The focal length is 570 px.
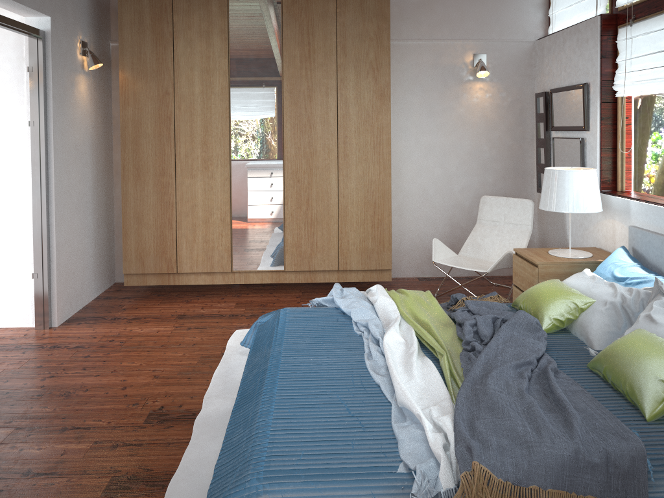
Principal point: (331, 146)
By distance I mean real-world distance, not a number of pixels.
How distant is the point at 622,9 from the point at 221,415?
3657mm

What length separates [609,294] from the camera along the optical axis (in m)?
2.91

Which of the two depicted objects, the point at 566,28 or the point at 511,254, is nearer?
the point at 511,254

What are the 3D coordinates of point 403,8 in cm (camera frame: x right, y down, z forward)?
(65, -127, 521)

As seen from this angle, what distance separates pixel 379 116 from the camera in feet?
15.2

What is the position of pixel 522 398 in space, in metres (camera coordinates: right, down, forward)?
(0.66, 0.88, 1.96)

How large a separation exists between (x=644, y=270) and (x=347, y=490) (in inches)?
93.6

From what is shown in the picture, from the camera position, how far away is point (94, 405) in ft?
9.35

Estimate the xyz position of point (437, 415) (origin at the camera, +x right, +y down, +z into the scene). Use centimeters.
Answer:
(36, 93, 194)

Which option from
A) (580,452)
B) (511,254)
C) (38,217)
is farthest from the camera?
(511,254)

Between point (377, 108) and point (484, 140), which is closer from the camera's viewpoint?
point (377, 108)

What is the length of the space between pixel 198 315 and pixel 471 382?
2.63 metres

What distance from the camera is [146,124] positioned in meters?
4.57

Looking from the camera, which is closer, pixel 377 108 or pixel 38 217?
pixel 38 217

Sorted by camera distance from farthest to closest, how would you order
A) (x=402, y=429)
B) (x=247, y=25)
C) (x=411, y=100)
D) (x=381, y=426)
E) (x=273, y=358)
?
(x=411, y=100), (x=247, y=25), (x=273, y=358), (x=381, y=426), (x=402, y=429)

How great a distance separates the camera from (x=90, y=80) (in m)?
4.65

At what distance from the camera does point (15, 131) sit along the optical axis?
397 cm

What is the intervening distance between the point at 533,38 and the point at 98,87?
3.92 meters

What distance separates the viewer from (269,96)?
4614 millimetres

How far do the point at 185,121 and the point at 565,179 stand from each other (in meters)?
2.89

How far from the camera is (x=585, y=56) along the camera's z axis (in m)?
4.28

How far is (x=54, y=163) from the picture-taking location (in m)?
4.00

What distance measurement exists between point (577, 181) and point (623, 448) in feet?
7.21
